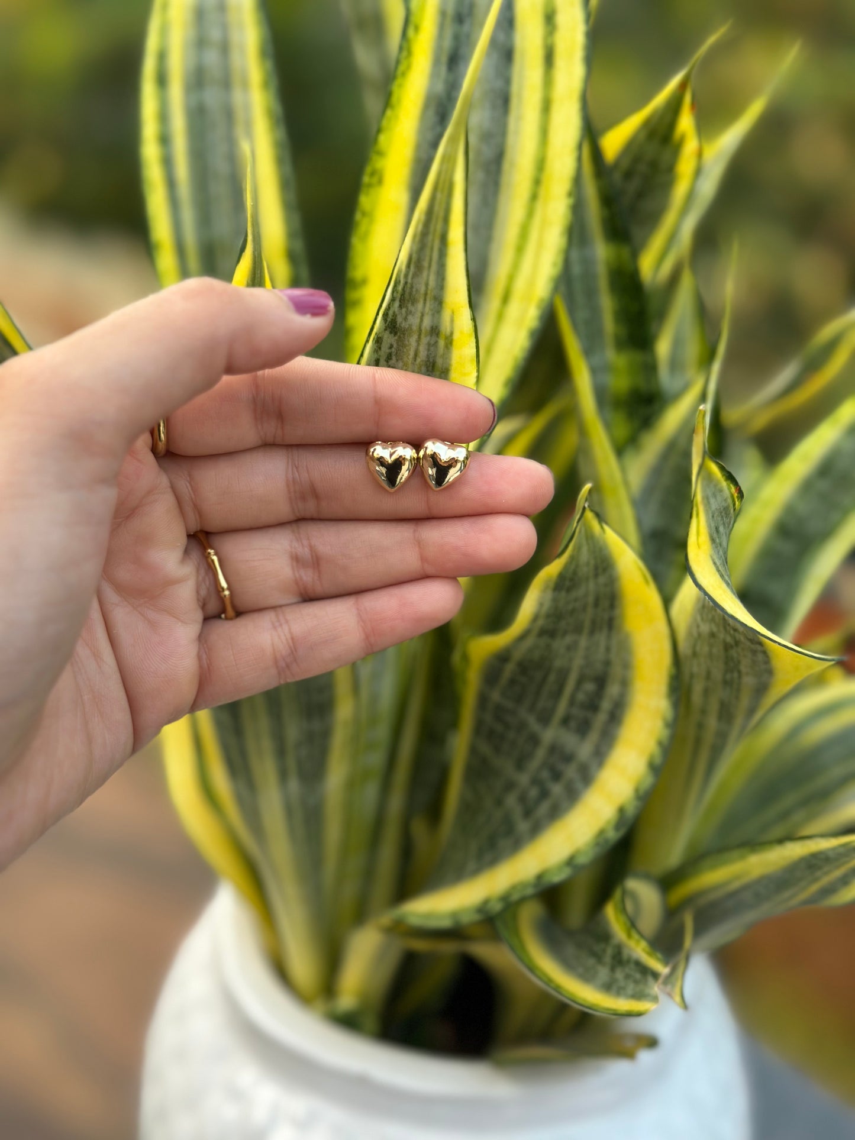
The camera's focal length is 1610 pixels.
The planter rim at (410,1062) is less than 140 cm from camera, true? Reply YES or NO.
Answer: YES
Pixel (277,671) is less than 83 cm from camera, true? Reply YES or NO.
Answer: YES
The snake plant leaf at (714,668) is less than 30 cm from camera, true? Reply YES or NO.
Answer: NO
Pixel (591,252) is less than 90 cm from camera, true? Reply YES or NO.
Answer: YES
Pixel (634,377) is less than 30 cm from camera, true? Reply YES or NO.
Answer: NO
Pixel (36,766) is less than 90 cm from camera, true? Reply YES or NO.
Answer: YES
